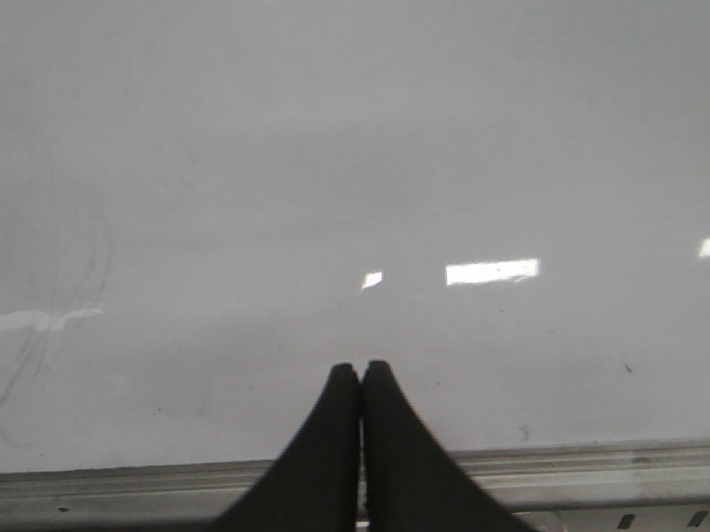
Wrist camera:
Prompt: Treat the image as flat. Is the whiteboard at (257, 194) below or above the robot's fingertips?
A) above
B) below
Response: A)

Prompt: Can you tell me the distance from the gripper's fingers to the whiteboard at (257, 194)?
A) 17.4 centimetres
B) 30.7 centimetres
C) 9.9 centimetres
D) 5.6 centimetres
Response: C)

